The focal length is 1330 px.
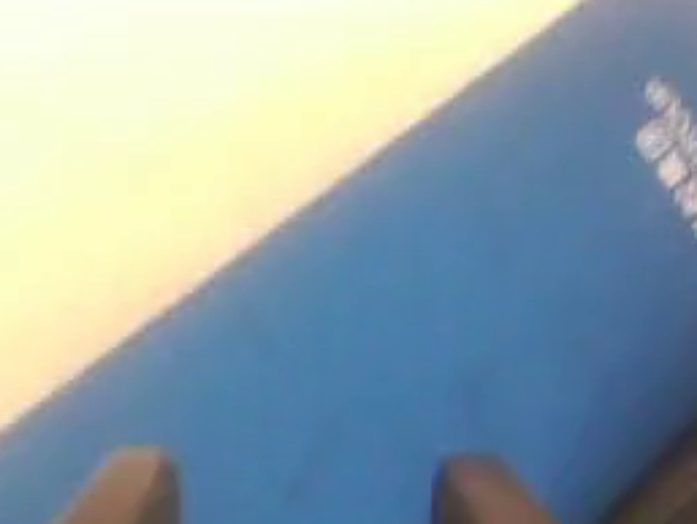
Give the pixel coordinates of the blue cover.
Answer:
(372, 319)

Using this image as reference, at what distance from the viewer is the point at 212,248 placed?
28.2 cm

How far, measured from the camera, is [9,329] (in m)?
0.26

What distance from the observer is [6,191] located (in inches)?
10.82

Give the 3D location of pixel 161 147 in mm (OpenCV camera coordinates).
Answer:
(-41, -25, 289)

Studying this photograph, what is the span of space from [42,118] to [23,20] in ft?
0.08

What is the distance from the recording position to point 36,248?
0.27 meters

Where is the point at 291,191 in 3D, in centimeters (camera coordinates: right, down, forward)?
(-1.3, -1.6, 29.3)

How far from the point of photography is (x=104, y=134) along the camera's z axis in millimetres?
287

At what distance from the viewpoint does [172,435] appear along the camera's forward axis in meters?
0.18

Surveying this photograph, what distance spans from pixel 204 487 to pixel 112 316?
98 mm

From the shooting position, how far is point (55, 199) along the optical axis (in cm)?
27.7

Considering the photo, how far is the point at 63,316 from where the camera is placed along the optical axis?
266mm
